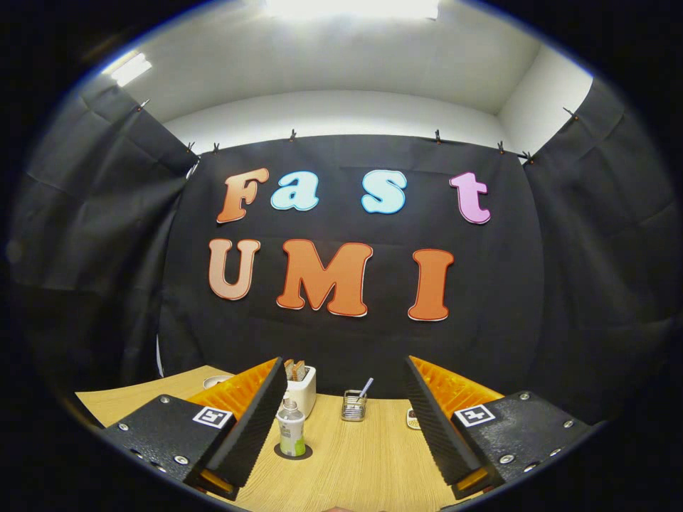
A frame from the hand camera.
Operator: Does the white holder near <299, 390> lie beyond 0.23 meters of the camera? True or false?
Robot: true
Operator: how far away is the spot at pixel <252, 353> from the camera in this shot
Robot: ~0.821 meters
Operator: What is the distance between the camera and the spot at pixel <400, 94>?
Robot: ~1.546 meters
Operator: Depth reading at the spot at pixel <293, 126>?
Robot: ~1.346 meters
Operator: Looking at this photo, what's the depth of the spot at pixel <380, 175>?
Robot: ~0.945 meters
Operator: So how far away from us is the spot at pixel <180, 190> in this picture?
Robot: ~1.153 meters
Operator: So how far away from us is the spot at pixel <523, 186> in this picture?
Robot: ~0.853 meters
